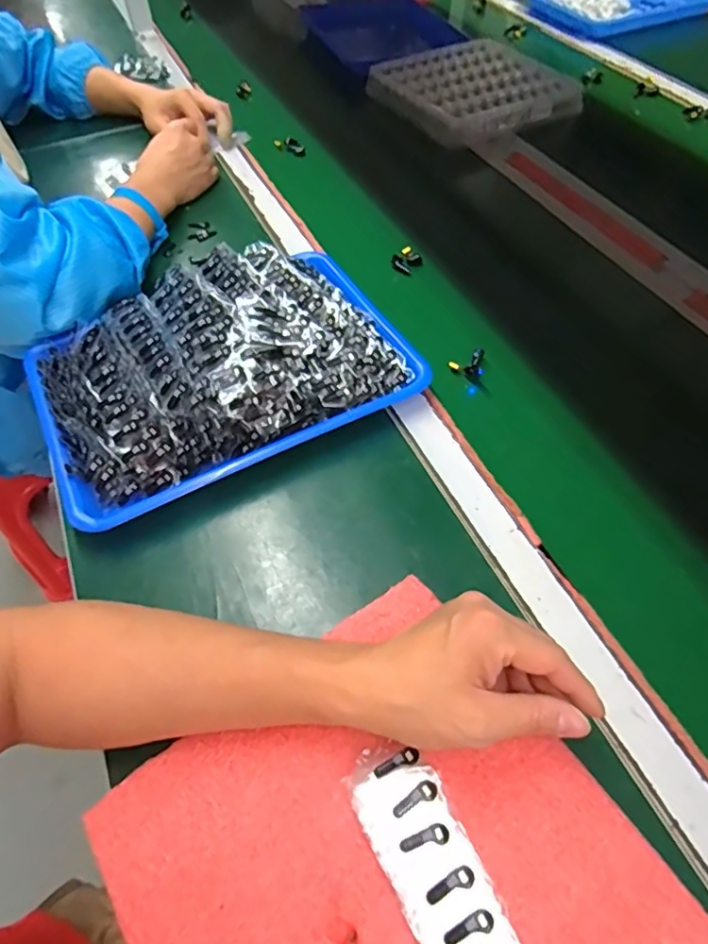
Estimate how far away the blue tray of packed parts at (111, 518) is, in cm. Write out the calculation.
Opposite edges: (61, 508), (416, 351)
Actual span ~ 35.7 cm
Span in the image = sqrt((416 - 61)**2 + (508 - 351)**2) = 388 px
Focal length ~ 560 px
Distance from the camera = focal length * actual span / span in the image = 560 * 35.7 / 388 = 51.5 cm
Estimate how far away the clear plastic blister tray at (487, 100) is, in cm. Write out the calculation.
Opposite edges: (365, 86), (582, 105)
Actual span ~ 35.2 cm
Span in the image = sqrt((582 - 365)**2 + (105 - 86)**2) = 218 px
Distance from the camera = focal length * actual span / span in the image = 560 * 35.2 / 218 = 90.4 cm
